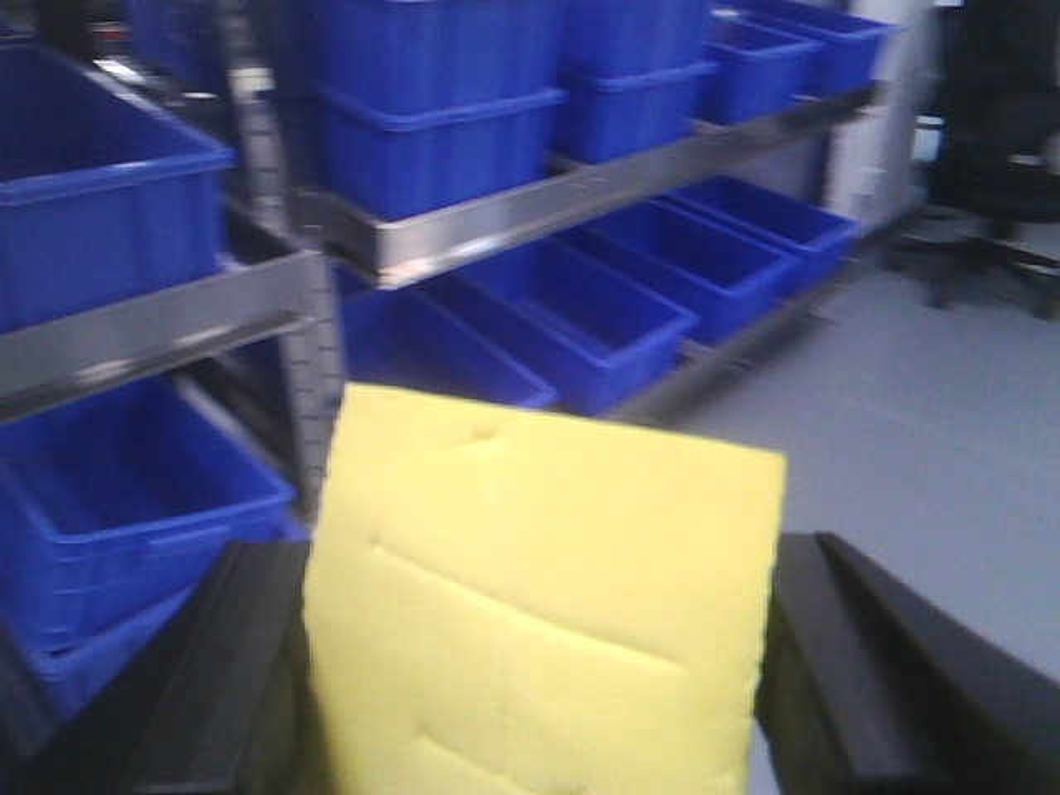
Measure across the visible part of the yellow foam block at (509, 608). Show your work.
Physical span ≈ 5.3 cm
Edge pixels: (306, 582), (761, 641)
Apparent span = √((761 − 306)² + (641 − 582)²) = 459 px
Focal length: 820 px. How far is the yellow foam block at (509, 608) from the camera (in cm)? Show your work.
Distance = focal length × physical span ÷ apparent span = 820 × 5.3 ÷ 459 = 9.5 cm
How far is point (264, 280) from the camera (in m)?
1.022
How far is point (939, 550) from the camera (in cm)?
175.2
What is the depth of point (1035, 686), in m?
0.077
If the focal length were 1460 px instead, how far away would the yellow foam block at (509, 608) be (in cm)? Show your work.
Distance = focal length × physical span ÷ apparent span = 1460 × 5.3 ÷ 459 = 16.9 cm
